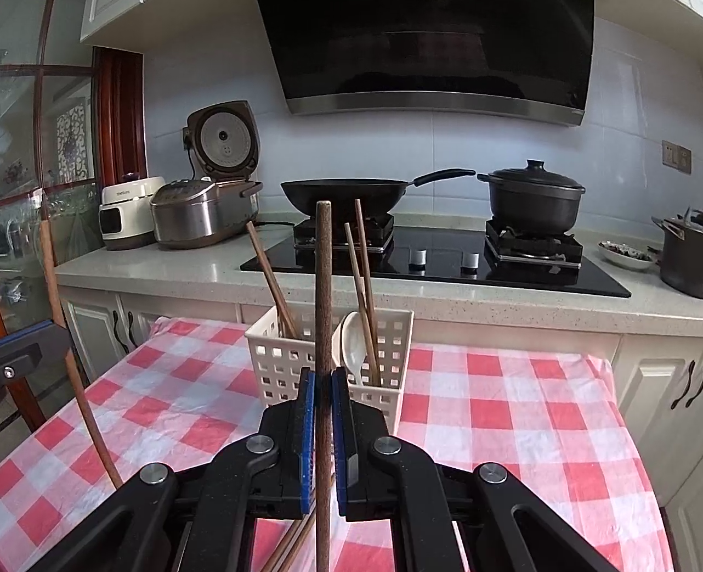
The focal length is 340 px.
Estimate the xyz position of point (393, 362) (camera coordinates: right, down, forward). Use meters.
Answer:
(0.047, 0.082, 0.360)

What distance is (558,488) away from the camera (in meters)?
0.265

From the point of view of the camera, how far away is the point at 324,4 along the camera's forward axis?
2.160 feet

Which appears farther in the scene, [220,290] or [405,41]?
[405,41]

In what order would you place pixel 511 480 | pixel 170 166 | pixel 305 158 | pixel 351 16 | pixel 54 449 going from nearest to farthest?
1. pixel 511 480
2. pixel 54 449
3. pixel 351 16
4. pixel 305 158
5. pixel 170 166

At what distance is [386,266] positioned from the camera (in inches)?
25.83

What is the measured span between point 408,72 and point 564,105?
18.40 inches

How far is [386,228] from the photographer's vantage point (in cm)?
76.1

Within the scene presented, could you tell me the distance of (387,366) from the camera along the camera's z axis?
366 millimetres

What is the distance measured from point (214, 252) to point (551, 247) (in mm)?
812

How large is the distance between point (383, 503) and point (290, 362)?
0.245 metres

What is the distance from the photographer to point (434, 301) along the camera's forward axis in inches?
20.38

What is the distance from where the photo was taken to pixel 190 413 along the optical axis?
0.396 m

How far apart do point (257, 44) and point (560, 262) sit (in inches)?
45.95

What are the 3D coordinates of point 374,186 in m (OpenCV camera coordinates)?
(0.051, -0.208, 0.688)

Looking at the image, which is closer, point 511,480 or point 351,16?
point 511,480

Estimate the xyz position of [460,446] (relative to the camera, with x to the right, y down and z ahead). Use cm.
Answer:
(12.9, 18.2, 34.7)

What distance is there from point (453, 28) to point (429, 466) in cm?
95.3

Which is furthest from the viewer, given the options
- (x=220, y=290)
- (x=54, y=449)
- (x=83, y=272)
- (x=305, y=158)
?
(x=305, y=158)

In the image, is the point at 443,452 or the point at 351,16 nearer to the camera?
the point at 443,452

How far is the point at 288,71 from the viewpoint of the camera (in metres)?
0.833

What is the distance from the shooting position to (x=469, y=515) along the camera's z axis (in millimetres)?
64

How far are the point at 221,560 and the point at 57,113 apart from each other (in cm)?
157.1
